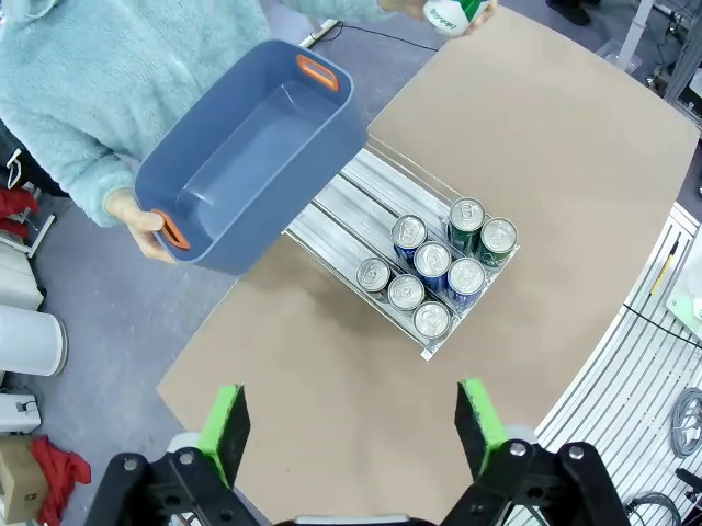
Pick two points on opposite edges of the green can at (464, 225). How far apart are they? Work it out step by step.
Physical size ≈ 4.5 cm
Edge pixels: (448, 222), (479, 229)
Size in the image = sqrt((479 - 448)^2 + (229 - 222)^2) = 32 px
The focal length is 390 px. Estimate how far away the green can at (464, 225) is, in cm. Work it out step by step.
Distance from the camera = focal length * physical size / size in the image = 390 * 4.5 / 32 = 54.8 cm
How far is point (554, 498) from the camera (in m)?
0.09
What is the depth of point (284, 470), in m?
0.65
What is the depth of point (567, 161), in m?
0.65
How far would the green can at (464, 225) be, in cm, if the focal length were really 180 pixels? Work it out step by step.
Distance from the camera = focal length * physical size / size in the image = 180 * 4.5 / 32 = 25.3 cm
